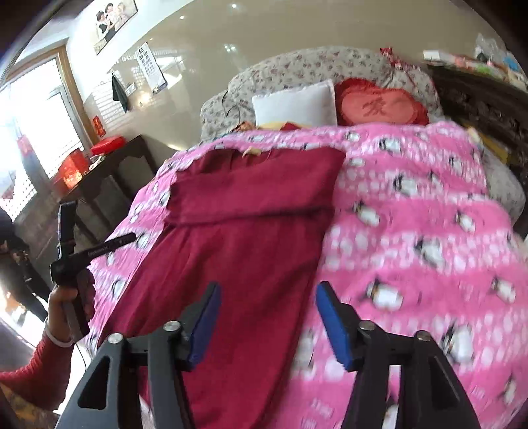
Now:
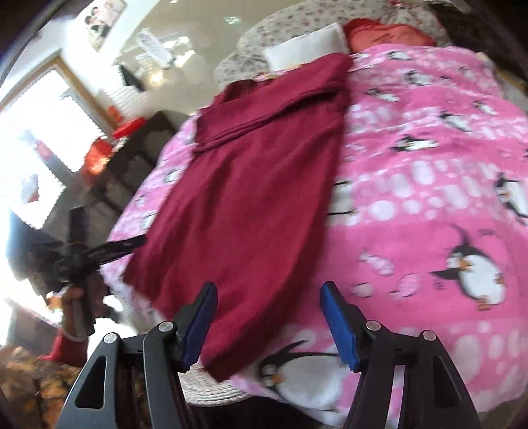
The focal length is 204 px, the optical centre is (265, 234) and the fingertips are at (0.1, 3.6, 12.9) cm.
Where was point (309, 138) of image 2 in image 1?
[284, 269]
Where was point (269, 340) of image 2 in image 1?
out of view
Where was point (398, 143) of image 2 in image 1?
[367, 289]
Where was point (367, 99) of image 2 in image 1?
[349, 221]
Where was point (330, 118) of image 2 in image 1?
[308, 247]
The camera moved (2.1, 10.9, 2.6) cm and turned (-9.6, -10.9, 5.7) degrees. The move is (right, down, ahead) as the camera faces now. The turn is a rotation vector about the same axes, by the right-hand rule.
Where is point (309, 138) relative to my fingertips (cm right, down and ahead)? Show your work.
In image 1: (284, 269)
Lens distortion: too large to triangulate
Estimated depth: about 21.5 cm
Right of the camera: about 5.2 cm
Down from the camera: about -11.3 cm
Offset = (right, down, depth) - fingertips = (5.2, -11.3, 21.5) - (0.1, 3.6, 12.9) = (5.1, -14.9, 8.6) cm
Between the fingers? no
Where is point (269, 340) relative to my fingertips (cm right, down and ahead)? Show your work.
In image 1: out of view, so can't triangulate
Estimated depth: about 11.4 cm
Right of the camera: about 0.2 cm
Down from the camera: about 6.5 cm
Offset = (right, down, depth) - fingertips = (0.2, 6.5, 11.4) - (0.1, 3.6, 12.9) = (0.1, 2.9, -1.5) cm
Between the fingers? no
